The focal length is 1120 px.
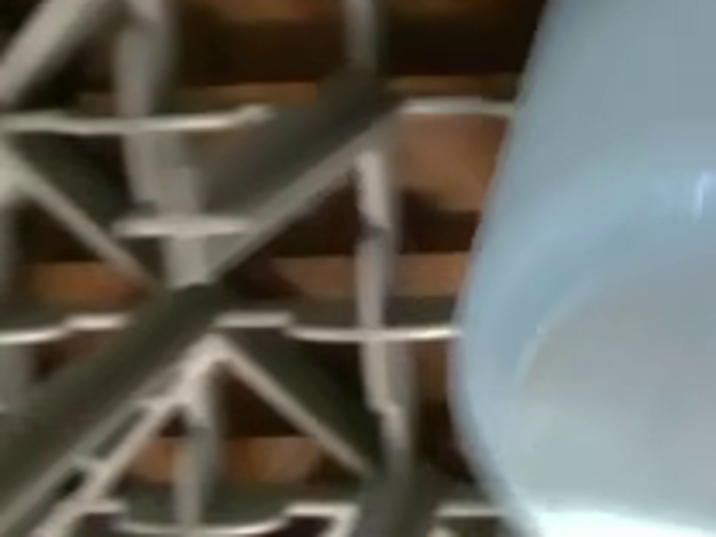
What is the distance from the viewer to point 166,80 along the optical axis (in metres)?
0.199

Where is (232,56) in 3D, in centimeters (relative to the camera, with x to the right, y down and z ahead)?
(-2.2, -3.8, 20.4)

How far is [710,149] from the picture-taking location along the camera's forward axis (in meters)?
0.084

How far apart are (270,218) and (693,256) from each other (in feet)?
0.228

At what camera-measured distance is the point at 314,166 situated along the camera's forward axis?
0.506 ft

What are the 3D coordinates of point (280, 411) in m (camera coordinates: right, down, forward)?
(-0.014, 0.027, 0.219)

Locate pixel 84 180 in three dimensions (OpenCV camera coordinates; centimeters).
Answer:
(-4.8, -1.6, 21.0)

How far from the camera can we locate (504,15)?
19.1 cm

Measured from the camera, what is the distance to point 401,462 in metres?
0.210

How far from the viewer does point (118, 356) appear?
17.7cm

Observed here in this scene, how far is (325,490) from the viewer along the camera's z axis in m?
0.219

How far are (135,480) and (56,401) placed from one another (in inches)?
2.64

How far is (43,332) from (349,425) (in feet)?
0.190

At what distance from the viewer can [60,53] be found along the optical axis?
20.4 cm

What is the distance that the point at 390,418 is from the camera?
0.679 ft
